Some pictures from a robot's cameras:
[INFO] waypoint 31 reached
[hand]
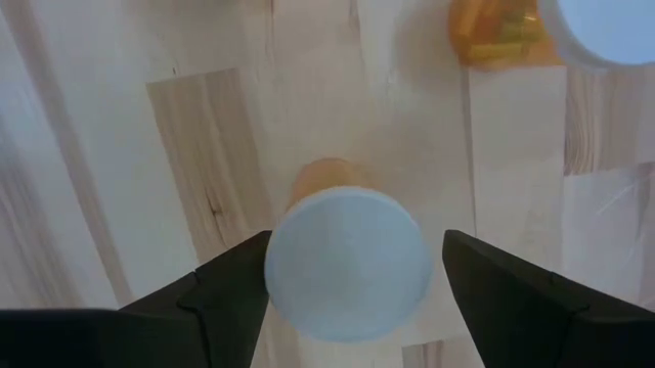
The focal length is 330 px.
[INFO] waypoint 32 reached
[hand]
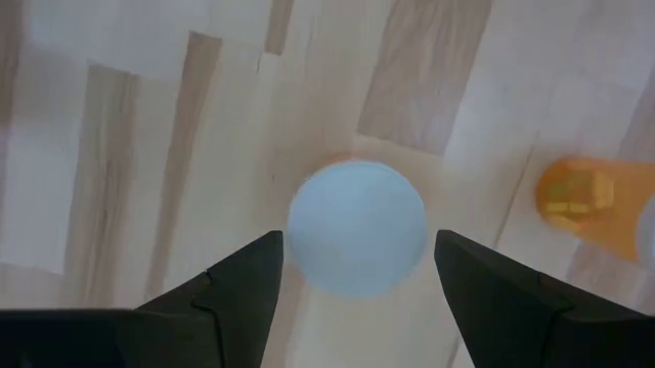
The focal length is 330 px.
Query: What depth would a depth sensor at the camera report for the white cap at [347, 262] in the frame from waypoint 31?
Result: 86 millimetres
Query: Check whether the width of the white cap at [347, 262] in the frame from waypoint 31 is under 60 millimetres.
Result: yes
